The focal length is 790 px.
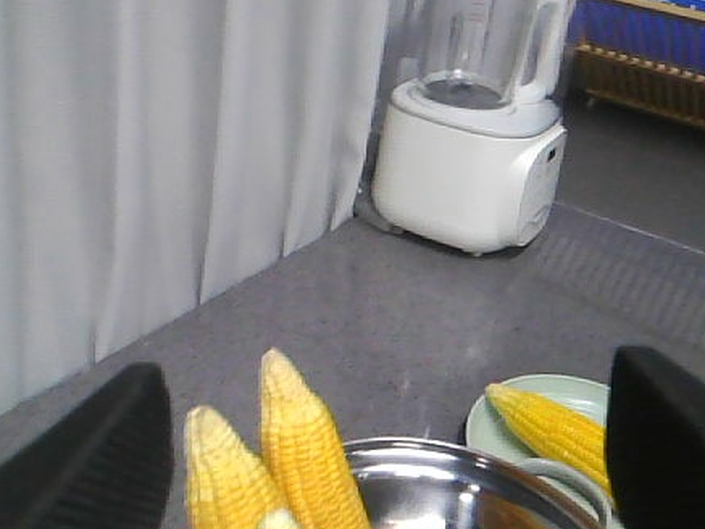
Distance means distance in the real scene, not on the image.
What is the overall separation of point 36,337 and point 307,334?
243mm

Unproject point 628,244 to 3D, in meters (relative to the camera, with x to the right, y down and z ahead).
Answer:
(0.360, -0.026, 1.032)

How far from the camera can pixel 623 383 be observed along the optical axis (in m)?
0.115

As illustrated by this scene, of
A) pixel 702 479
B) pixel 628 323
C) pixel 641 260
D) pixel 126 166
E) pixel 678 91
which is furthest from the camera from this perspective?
pixel 678 91

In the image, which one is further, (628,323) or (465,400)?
(628,323)

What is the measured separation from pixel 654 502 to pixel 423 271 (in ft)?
2.658

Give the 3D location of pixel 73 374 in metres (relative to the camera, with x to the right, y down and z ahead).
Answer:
(-0.238, 0.094, 0.707)

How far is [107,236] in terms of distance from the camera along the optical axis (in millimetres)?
673

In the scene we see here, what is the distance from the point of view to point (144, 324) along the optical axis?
29.86 inches

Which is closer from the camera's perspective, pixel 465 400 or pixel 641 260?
pixel 465 400

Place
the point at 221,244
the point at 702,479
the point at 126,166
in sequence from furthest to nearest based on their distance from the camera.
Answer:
the point at 221,244 > the point at 126,166 > the point at 702,479

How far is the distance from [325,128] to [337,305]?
198 millimetres

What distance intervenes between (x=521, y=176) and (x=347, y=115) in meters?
0.213

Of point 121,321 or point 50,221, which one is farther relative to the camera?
point 121,321

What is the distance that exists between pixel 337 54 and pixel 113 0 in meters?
0.307

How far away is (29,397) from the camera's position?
67.5 centimetres

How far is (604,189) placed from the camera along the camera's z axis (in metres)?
1.177

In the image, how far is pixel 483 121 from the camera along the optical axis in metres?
0.877

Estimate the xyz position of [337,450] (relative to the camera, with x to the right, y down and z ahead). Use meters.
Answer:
(-0.007, 0.096, 0.422)

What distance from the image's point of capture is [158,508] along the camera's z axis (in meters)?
0.118

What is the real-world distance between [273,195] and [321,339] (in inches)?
7.05

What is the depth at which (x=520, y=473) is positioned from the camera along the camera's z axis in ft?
1.541

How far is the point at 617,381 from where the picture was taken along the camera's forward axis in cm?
11.8
